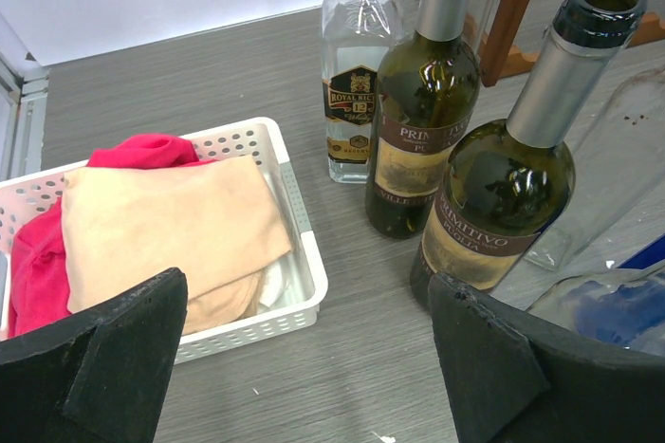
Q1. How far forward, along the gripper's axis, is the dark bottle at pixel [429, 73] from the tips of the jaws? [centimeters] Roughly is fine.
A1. Approx. 16 centimeters

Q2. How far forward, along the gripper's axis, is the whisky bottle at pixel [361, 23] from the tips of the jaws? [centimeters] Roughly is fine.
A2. Approx. 23 centimeters

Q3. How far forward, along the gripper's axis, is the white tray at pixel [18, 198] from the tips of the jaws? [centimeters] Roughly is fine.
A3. Approx. 21 centimeters

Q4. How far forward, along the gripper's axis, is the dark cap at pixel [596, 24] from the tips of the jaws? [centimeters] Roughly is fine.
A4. Approx. 7 centimeters

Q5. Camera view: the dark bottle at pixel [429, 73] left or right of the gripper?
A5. Right

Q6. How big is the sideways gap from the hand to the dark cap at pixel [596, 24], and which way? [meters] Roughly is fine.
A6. Right 0.11 meters

